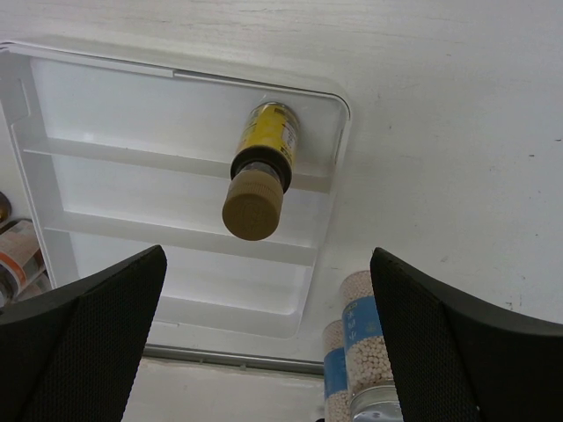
The gripper must shift which way to line up with the white tray at x=124, y=144, left or right?

Left

From the wrist camera, does the jar at x=368, y=365 show up left or right of the gripper?

Right

Check whether the tan cap at x=255, y=197 sits less than 4 centimeters away from the jaw tips. Write 1 for yes and 0 for no.

1

